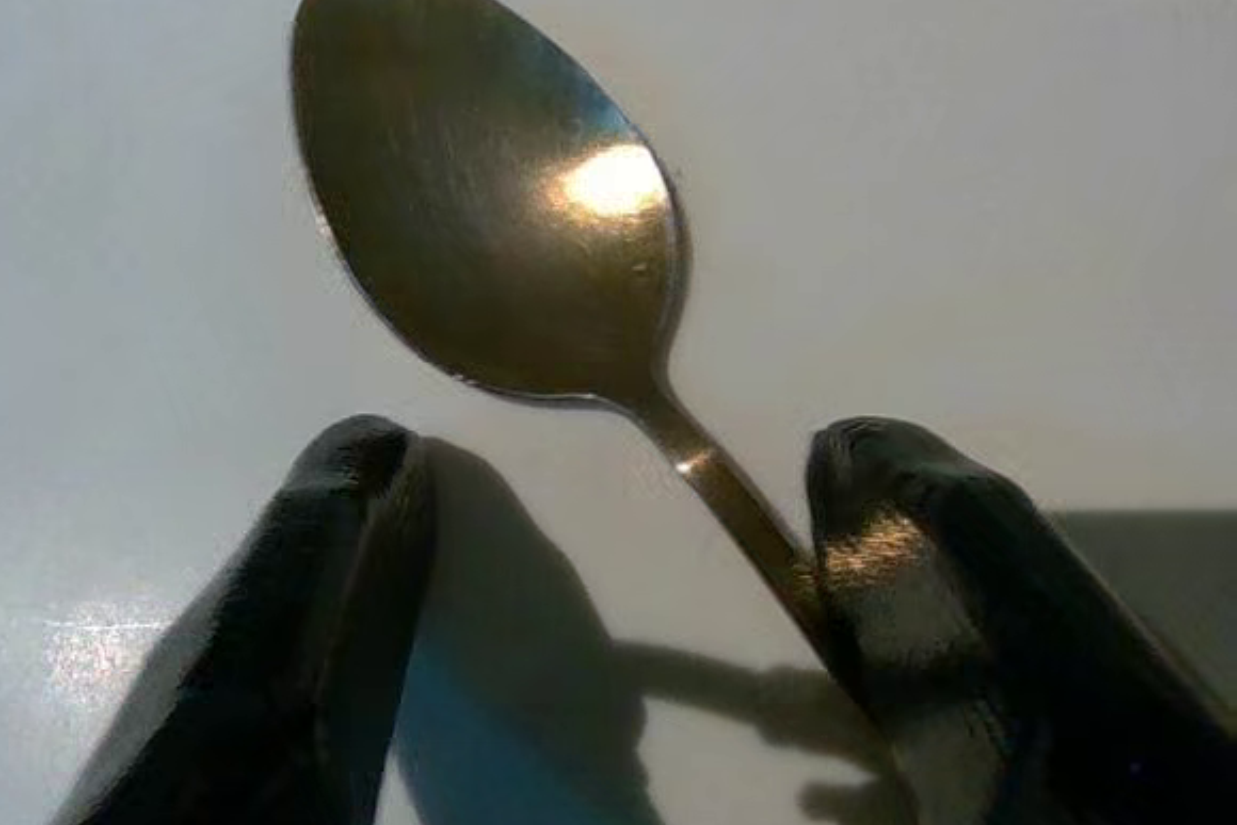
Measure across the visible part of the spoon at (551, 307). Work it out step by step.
Real size ≈ 3.8 cm
Edges: (474, 385), (673, 186)
Size in pixels = √((673 − 474)² + (385 − 186)²) = 281 px
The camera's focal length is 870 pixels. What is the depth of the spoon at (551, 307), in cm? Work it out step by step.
Distance from the camera = focal length × real size ÷ size in pixels = 870 × 3.8 ÷ 281 = 11.8 cm
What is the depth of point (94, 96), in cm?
12.1
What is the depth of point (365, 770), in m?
0.08
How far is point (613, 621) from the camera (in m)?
0.10
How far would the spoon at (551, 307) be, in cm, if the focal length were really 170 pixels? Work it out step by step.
Distance from the camera = focal length × real size ÷ size in pixels = 170 × 3.8 ÷ 281 = 2.3 cm
